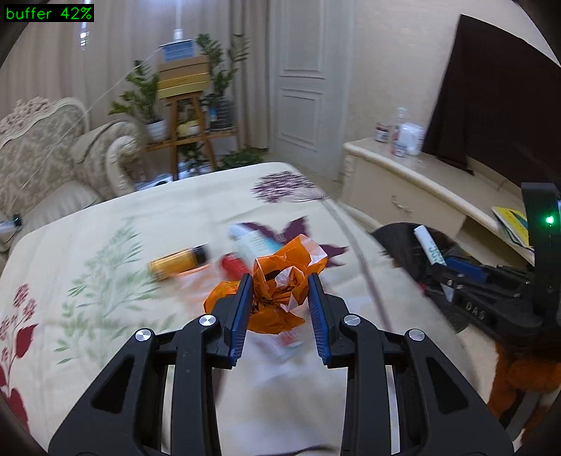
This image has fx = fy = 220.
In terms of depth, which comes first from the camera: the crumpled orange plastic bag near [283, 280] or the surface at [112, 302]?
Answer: crumpled orange plastic bag near [283, 280]
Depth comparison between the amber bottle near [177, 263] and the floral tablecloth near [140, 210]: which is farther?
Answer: floral tablecloth
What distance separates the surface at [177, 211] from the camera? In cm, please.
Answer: 32.2
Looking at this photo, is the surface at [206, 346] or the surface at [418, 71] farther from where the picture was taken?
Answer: surface at [418, 71]
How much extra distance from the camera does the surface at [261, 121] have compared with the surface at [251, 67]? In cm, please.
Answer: 36.9
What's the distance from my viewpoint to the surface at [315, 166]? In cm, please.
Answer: 189.4
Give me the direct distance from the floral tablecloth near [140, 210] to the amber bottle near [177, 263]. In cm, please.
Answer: 18.5
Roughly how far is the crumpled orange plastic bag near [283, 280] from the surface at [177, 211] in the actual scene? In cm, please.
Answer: 26.6
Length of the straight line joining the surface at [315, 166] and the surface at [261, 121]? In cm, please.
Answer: 74.9
